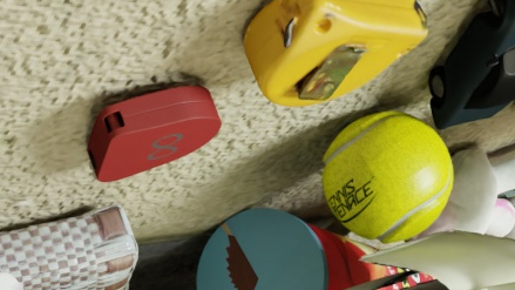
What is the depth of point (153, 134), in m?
0.442
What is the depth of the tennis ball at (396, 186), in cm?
54.6
